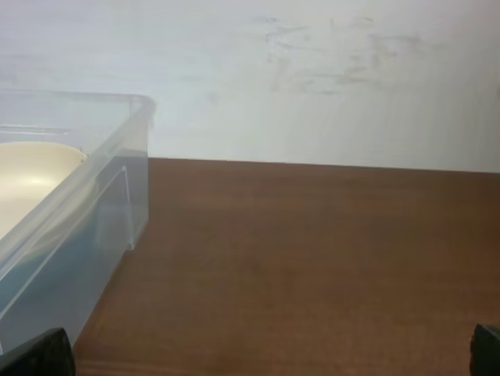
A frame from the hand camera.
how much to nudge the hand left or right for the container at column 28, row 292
left by 0.131 m
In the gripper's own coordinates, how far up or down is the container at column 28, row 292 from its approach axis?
down by 0.064 m
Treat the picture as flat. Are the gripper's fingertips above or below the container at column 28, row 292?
below
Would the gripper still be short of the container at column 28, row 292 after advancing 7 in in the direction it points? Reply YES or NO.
NO
